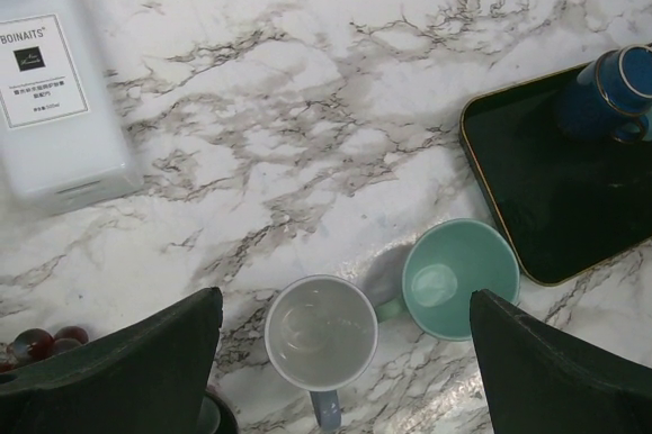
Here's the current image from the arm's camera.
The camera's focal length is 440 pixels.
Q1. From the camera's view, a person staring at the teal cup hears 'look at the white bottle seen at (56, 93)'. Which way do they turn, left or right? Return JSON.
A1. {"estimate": "left"}

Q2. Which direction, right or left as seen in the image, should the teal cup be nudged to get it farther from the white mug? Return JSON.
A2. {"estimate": "right"}

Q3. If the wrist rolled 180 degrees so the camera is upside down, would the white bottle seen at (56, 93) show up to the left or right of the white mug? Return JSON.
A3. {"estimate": "right"}

